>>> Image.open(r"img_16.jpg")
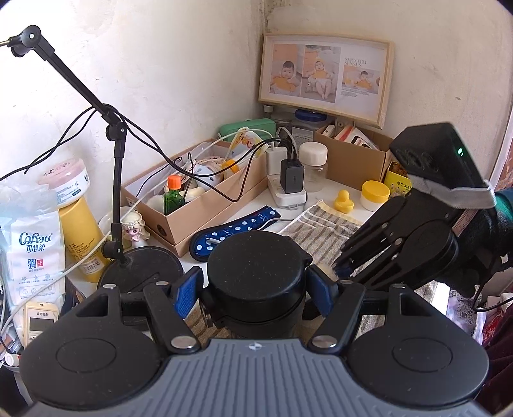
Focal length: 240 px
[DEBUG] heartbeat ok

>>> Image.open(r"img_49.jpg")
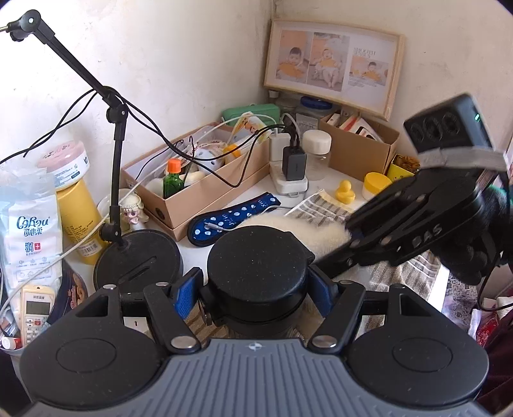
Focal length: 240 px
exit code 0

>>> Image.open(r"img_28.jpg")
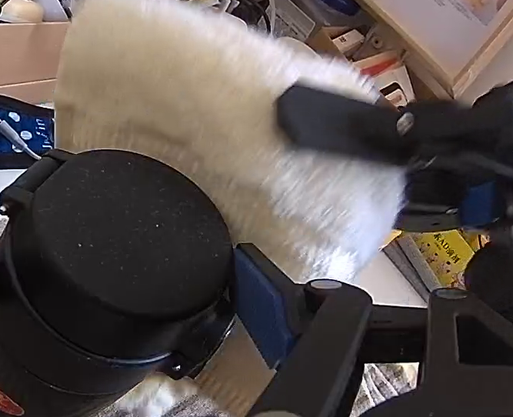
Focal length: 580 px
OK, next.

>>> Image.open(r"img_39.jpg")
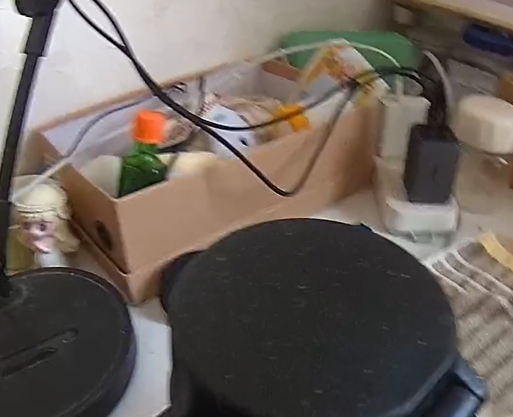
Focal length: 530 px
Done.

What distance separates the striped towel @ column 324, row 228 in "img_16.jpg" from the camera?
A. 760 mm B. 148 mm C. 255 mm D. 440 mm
D
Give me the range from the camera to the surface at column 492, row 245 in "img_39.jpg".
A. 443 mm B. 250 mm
A
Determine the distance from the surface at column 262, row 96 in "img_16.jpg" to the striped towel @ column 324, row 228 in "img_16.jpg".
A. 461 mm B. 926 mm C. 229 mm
A
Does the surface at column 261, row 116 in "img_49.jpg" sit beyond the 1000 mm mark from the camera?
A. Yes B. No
B
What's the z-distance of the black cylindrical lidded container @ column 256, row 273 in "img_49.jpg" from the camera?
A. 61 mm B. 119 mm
B
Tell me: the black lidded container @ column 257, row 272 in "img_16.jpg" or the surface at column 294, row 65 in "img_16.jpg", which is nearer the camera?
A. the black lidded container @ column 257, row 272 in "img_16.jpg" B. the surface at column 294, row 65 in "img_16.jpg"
A
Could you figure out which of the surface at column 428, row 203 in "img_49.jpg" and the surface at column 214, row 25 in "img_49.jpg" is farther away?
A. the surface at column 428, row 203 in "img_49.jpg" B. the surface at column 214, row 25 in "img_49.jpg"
B
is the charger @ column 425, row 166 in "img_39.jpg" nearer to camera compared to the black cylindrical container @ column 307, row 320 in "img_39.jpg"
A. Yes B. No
B
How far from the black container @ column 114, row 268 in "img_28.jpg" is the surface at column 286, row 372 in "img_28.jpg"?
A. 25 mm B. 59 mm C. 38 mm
B
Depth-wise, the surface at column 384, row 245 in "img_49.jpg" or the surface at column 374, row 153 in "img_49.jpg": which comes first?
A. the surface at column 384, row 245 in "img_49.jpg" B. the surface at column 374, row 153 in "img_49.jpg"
A
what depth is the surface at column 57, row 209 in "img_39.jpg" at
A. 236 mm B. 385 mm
B
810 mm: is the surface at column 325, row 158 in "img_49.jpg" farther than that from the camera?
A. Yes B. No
B
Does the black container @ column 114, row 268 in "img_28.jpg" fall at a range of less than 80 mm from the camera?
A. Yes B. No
B
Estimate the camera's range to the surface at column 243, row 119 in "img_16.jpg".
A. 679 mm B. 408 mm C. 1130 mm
A
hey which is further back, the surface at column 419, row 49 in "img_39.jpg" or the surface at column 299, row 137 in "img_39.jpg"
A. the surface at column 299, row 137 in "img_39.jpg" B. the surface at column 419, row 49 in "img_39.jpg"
B
